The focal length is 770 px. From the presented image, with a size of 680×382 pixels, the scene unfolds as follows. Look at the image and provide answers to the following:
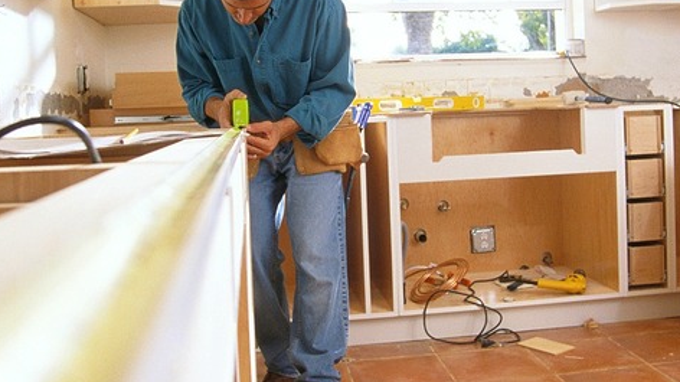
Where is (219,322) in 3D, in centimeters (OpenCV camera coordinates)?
(-8, 8, 49)

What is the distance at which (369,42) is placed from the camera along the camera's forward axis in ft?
12.4

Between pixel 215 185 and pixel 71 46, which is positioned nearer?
pixel 215 185

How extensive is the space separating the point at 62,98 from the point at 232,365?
2159 mm

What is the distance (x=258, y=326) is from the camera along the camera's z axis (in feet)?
7.15

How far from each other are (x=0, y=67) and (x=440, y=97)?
1.96 m

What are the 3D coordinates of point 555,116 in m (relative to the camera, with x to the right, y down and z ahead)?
(0.95, -0.33, 3.51)

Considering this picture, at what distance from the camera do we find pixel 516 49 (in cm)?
389

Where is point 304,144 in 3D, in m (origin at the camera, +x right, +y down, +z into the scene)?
(-0.09, -0.12, 2.00)

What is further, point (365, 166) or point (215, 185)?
point (365, 166)

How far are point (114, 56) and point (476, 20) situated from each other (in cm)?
176

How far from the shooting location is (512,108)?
3.19m

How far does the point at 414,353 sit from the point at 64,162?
6.06ft

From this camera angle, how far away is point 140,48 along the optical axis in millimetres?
3512

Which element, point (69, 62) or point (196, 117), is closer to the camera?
point (196, 117)

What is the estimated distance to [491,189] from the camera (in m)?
3.52

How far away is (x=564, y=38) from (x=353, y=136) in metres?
2.23

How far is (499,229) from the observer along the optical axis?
354cm

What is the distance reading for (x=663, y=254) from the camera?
3036mm

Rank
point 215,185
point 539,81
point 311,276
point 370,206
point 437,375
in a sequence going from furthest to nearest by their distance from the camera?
1. point 539,81
2. point 370,206
3. point 437,375
4. point 311,276
5. point 215,185

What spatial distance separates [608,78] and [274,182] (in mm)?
2291

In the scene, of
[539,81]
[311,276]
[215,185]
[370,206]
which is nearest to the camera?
[215,185]

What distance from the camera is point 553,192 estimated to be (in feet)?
11.6
